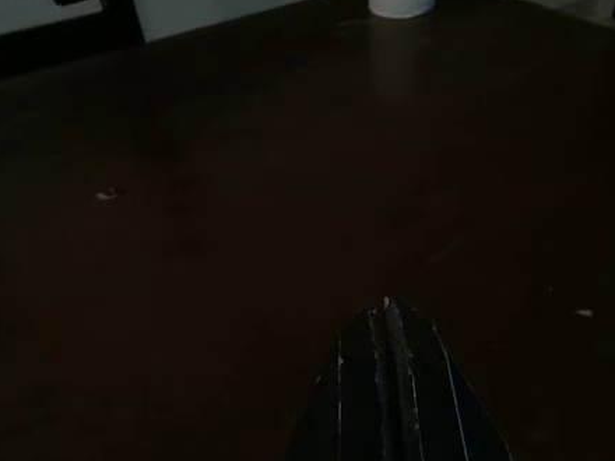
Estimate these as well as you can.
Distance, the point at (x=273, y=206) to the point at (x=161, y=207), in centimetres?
7.2 cm.
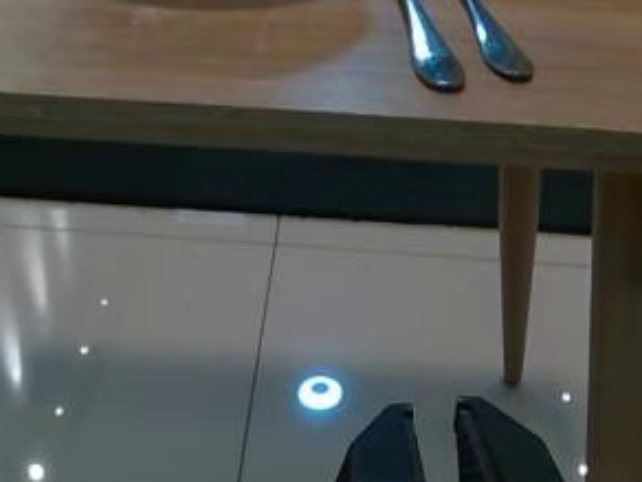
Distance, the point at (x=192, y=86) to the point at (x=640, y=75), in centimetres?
17.3 cm.
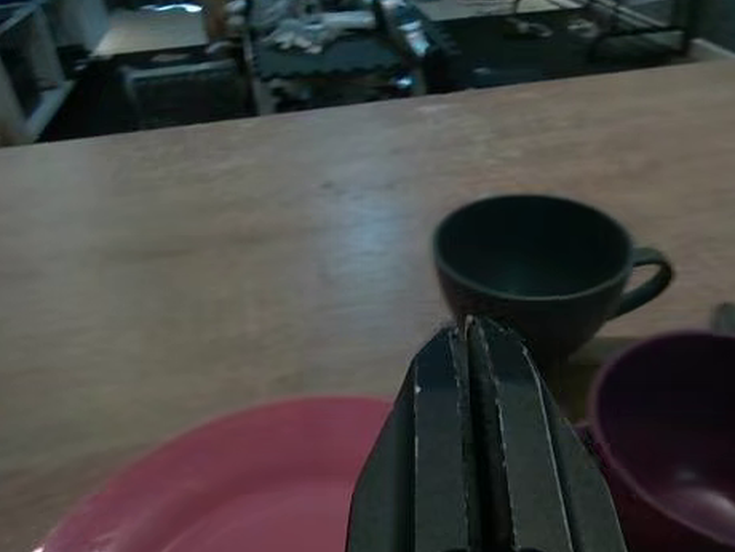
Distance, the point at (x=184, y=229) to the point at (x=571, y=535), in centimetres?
44.9 cm.
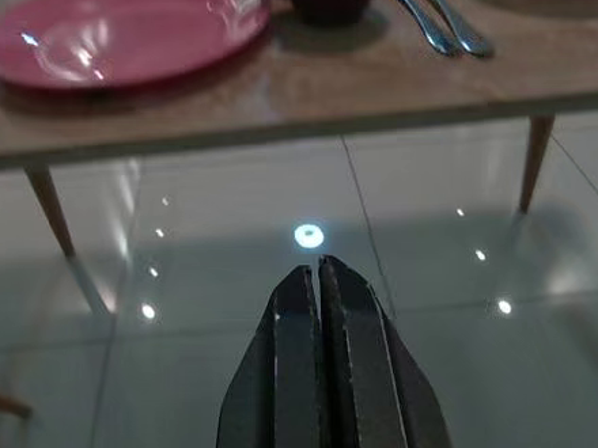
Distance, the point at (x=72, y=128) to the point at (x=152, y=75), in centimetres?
5.9 cm.
